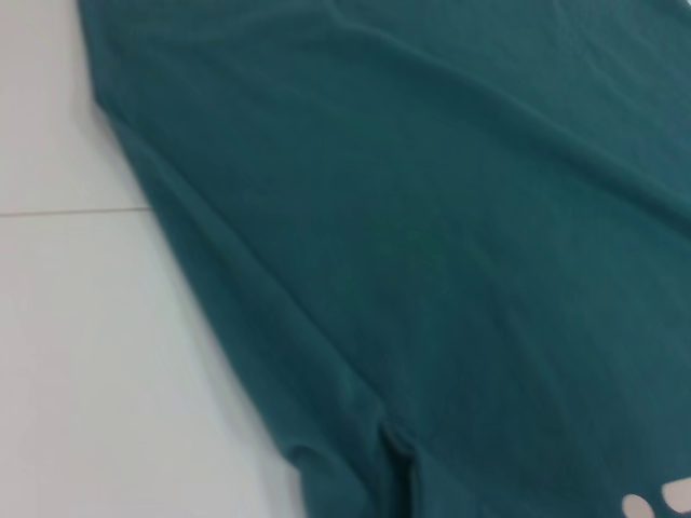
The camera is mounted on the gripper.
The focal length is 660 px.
Q1. How far away does point 625,71 sit from the point where this was shot?
a: 483 cm b: 227 cm c: 106 cm d: 50 cm
A1. d

Q2. How far away does point 53,308 sit from the point where this was shot?
a: 26 cm b: 15 cm
A2. a

Q3. How far away does point 340,242 sit from the point where this was shot?
a: 32 cm b: 16 cm
A3. a

Q4. How far away does point 239,387 sit from the point where this was shot?
a: 122 cm b: 43 cm c: 26 cm d: 73 cm
A4. c

Q5. How far away does point 594,250 sit from the point where this was shot?
a: 10 cm b: 67 cm c: 19 cm d: 35 cm
A5. d

Q6. How far away does point 303,113 sit from the point where this was shot?
a: 38 cm b: 54 cm c: 109 cm d: 77 cm
A6. a

